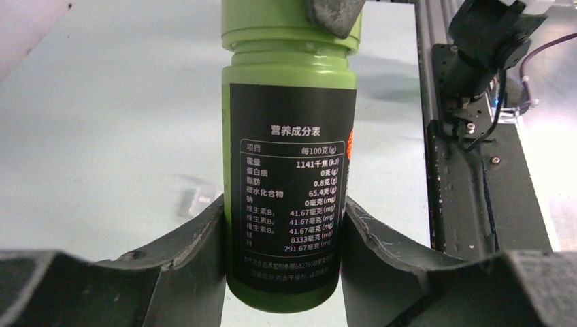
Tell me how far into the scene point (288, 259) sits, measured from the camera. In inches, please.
4.0
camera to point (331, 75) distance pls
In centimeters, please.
9.0
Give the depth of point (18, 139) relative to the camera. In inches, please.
17.1
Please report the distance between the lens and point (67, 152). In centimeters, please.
42.0
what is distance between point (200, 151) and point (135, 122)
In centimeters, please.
12.2
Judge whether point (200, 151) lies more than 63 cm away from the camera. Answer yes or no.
no
